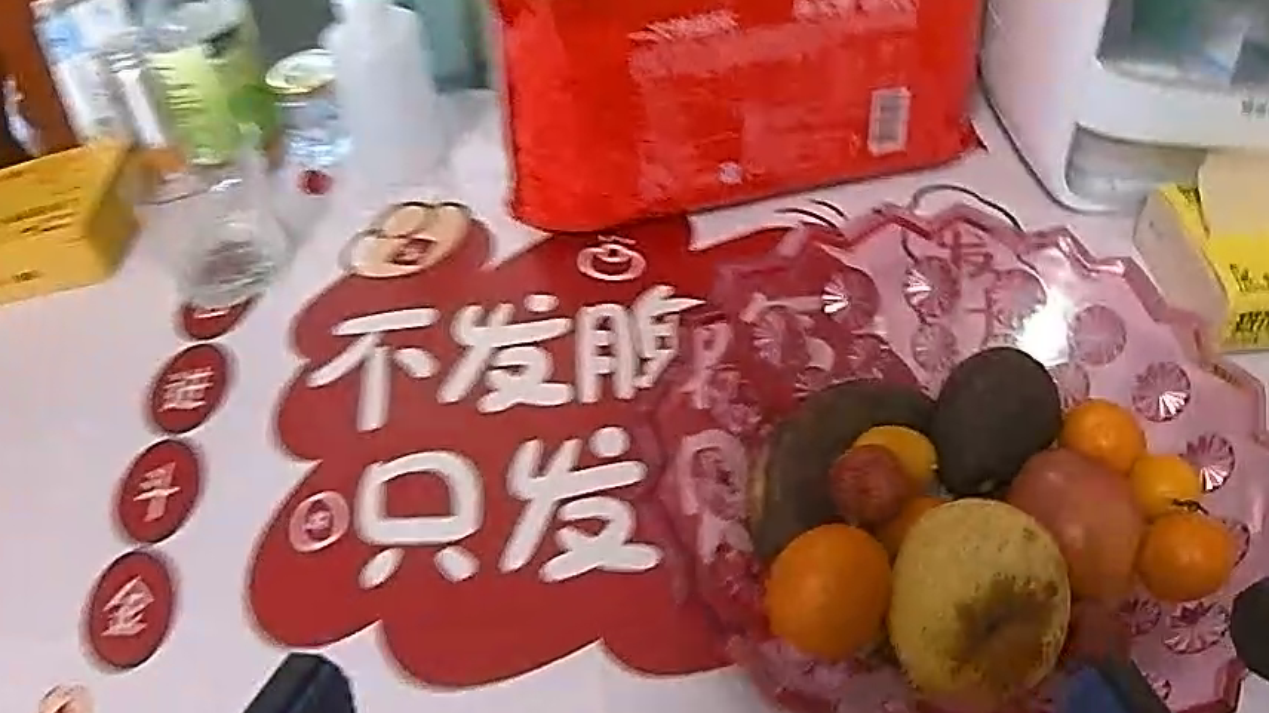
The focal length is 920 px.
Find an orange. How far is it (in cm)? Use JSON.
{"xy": [826, 584], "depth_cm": 28.9}
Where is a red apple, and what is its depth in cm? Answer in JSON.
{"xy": [1079, 516], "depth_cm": 32.0}
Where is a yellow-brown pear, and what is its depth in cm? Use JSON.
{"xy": [983, 596], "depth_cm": 27.4}
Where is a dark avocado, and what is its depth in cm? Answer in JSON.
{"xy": [995, 399], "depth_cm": 36.2}
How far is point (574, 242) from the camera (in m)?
0.500
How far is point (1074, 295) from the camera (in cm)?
40.6
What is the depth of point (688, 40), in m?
0.423
